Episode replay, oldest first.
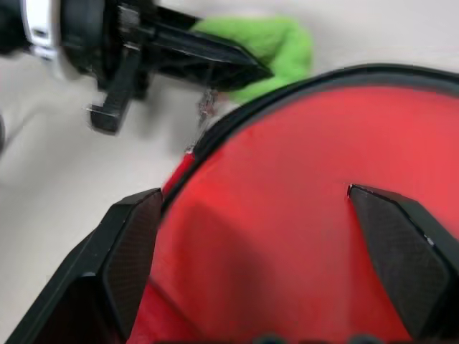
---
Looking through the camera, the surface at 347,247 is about 97 mm away.
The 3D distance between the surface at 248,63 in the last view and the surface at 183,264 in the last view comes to 106 mm.
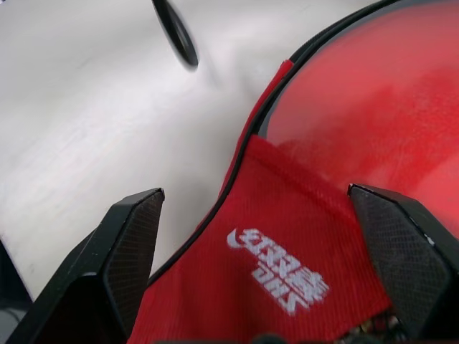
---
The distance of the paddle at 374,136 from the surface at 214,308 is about 91 mm.
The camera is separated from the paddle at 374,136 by 113 mm.
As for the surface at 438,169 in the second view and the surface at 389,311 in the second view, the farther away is the surface at 438,169 in the second view.
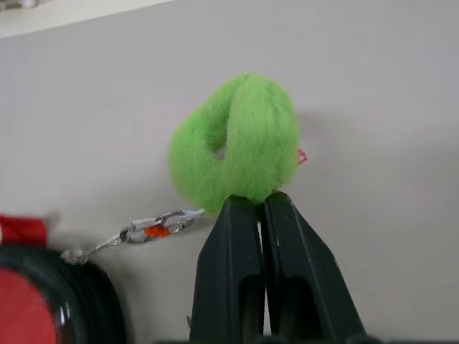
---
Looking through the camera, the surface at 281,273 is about 62 mm away.
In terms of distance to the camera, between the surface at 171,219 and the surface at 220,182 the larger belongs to the surface at 171,219.
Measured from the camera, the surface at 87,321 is 116 mm away.
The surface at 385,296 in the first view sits 87 mm from the camera.
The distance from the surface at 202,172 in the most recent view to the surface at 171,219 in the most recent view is 38 mm.
